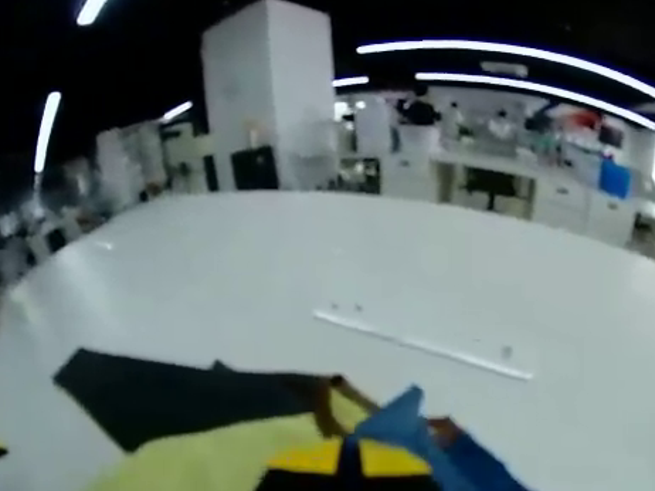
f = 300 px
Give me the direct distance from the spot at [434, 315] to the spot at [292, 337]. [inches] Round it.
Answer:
I'd say 7 inches.
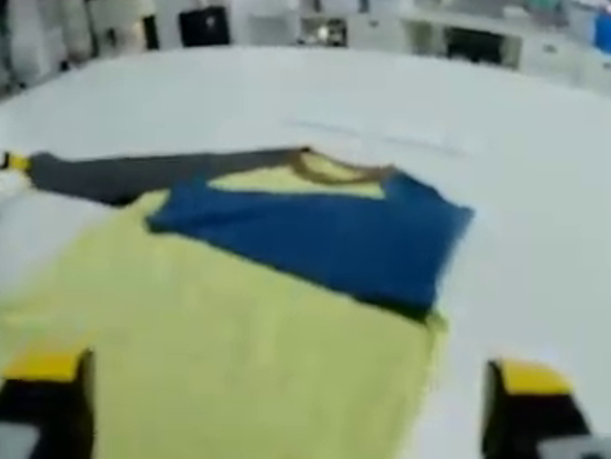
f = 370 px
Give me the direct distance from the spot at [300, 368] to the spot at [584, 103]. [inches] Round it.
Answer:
I'd say 34 inches.
